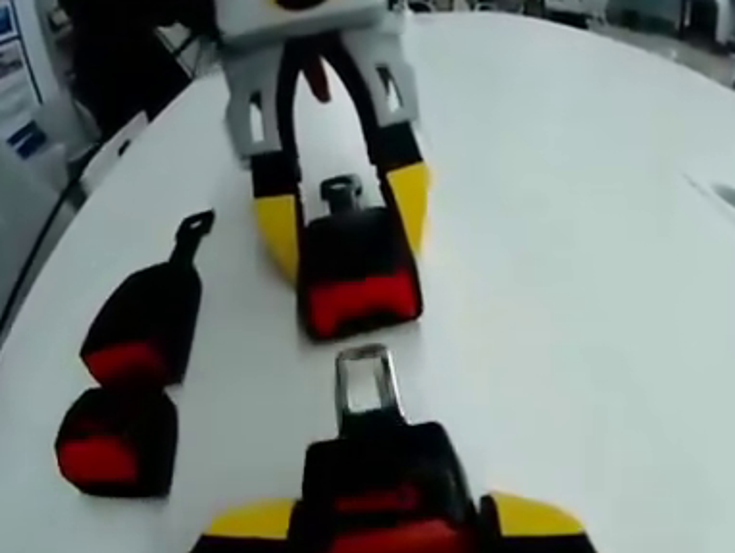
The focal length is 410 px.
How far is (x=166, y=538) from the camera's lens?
0.375ft

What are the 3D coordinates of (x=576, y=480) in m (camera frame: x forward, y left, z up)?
(0.113, -0.072, -0.068)

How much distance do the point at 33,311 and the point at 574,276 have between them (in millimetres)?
376

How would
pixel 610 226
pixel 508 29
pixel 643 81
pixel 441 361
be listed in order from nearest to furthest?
pixel 441 361 < pixel 610 226 < pixel 643 81 < pixel 508 29

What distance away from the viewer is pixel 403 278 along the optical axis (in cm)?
16.3

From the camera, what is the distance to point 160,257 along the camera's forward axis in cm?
25.6

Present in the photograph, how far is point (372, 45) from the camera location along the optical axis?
7.06 inches

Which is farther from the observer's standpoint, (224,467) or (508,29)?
(508,29)

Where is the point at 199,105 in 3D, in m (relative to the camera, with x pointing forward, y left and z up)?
(0.615, 0.289, 0.302)

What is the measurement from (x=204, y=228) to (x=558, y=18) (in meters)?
5.859

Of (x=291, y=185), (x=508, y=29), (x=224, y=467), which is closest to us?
(x=224, y=467)

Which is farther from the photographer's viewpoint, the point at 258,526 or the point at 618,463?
the point at 618,463

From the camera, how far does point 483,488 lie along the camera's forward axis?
0.118m

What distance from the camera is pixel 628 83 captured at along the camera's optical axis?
479 millimetres

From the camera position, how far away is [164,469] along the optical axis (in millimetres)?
130

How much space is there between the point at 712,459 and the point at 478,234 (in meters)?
0.168

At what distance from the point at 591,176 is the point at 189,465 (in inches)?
12.10

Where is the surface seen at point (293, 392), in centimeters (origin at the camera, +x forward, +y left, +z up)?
(15.9, 3.1, -4.7)

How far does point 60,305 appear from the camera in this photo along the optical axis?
23.8 centimetres

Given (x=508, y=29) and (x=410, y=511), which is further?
(x=508, y=29)

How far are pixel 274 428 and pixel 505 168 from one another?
0.236m

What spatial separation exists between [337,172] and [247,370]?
0.182m

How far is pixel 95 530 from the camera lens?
11.5cm
